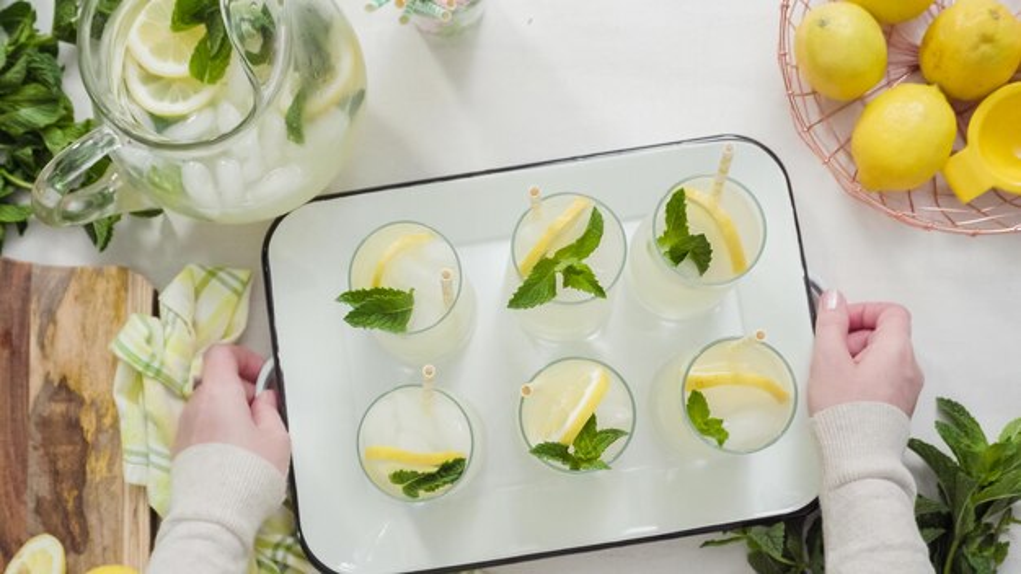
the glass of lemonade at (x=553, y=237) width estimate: 73 mm
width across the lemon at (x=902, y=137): 65 mm
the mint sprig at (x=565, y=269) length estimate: 74 mm
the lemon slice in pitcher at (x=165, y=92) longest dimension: 53 mm
